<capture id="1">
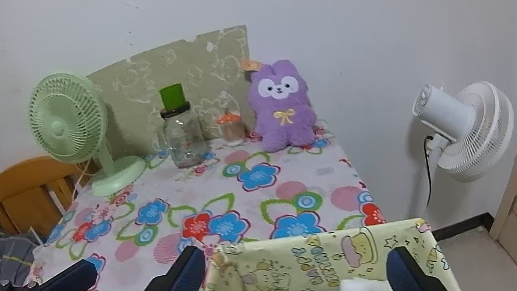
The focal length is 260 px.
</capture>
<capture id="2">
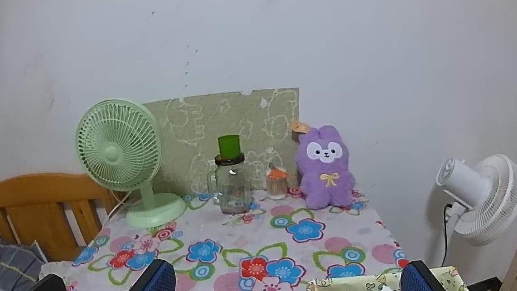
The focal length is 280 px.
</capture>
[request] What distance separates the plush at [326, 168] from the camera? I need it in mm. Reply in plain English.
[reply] Along the camera's viewing axis, the plush at [326, 168] is 671 mm out.
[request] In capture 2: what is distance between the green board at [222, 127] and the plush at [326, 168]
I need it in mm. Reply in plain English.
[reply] Taking depth into account, the green board at [222, 127] and the plush at [326, 168] are 302 mm apart.
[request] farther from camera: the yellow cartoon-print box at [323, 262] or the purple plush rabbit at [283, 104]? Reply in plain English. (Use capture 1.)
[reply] Of the yellow cartoon-print box at [323, 262] and the purple plush rabbit at [283, 104], the one sitting further away is the purple plush rabbit.
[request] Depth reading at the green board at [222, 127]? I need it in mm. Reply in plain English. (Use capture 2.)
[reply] From the lens, the green board at [222, 127] is about 737 mm away.
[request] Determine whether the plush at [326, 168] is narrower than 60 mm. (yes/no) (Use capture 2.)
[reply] No
